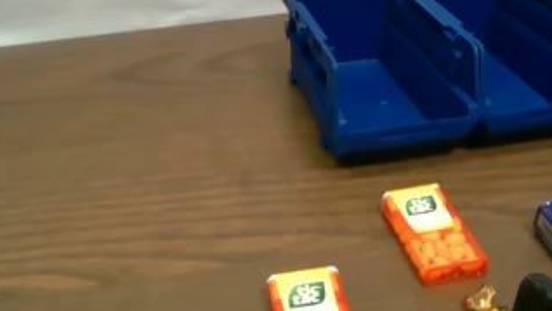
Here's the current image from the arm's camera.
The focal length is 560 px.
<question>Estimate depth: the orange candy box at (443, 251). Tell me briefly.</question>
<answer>That's 31.1 centimetres.</answer>
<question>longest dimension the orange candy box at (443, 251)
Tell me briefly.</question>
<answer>That's around 6.3 centimetres.</answer>
